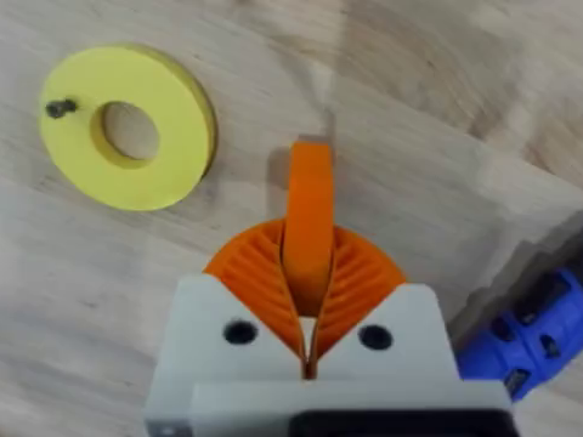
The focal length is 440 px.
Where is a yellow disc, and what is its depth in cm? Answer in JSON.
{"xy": [128, 125], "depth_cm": 24.4}
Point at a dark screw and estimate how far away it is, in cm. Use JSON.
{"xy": [60, 108], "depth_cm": 21.4}
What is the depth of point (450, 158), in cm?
24.7
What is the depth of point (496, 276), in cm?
28.2
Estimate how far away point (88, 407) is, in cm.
36.0
